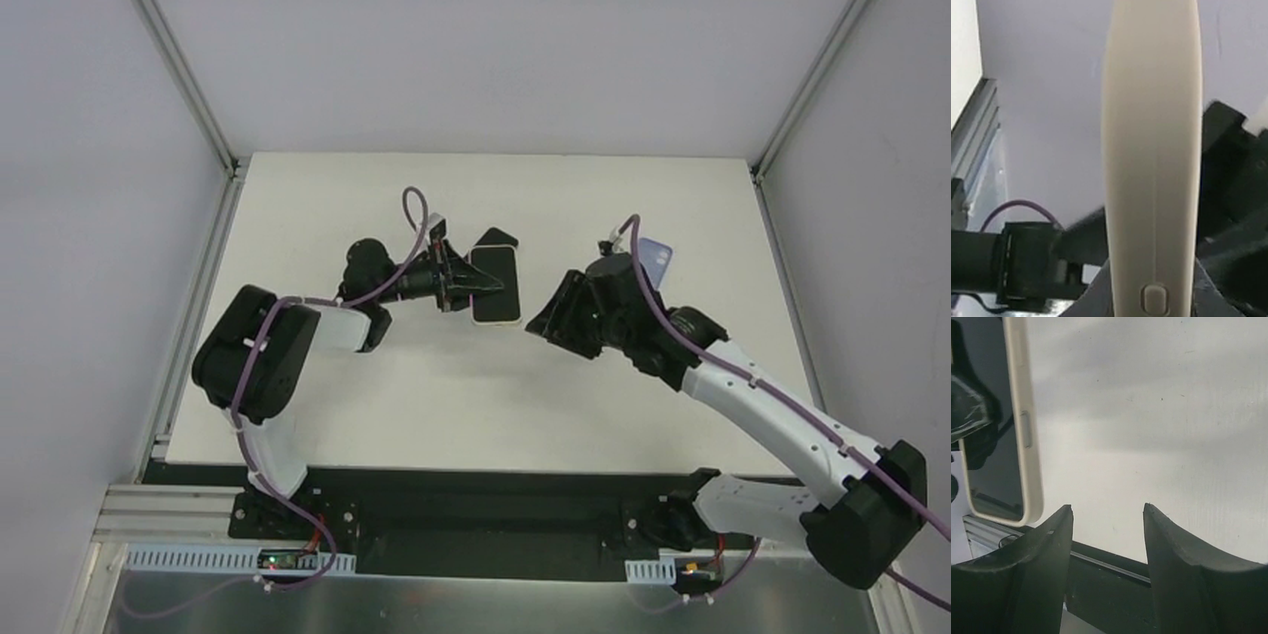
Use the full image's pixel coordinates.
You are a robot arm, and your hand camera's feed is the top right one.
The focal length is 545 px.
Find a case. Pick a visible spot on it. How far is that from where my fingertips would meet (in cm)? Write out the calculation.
Where the fingertips would meet: pixel (1153, 261), depth ≈ 14.9 cm
Case: pixel (1155, 134), depth ≈ 6.7 cm
Forward = object depth − fingertip depth = 6.7 − 14.9 = -8.2 cm
Right of the fingertips ≈ 0.1 cm
Down from the fingertips ≈ -2.5 cm
Distance = √(forward² + right² + down²) = √((-8.2)² + 0.1² + (-2.5)²) = 8.6 cm
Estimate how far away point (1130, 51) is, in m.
0.07
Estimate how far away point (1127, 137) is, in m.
0.07
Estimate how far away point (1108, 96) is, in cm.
6.6
